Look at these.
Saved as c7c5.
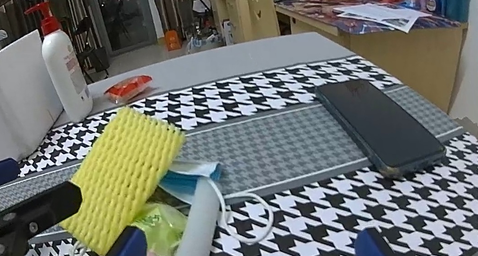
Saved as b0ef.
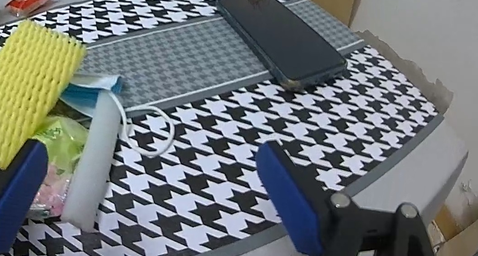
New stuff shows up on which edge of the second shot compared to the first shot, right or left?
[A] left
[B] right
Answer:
B
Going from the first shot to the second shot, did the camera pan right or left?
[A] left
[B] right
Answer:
B
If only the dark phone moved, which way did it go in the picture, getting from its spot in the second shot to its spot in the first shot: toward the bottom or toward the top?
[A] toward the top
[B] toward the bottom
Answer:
B
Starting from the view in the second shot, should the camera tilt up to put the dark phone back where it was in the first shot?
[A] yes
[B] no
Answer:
A
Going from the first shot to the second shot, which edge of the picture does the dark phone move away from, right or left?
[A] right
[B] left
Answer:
A
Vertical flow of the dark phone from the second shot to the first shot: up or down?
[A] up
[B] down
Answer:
B
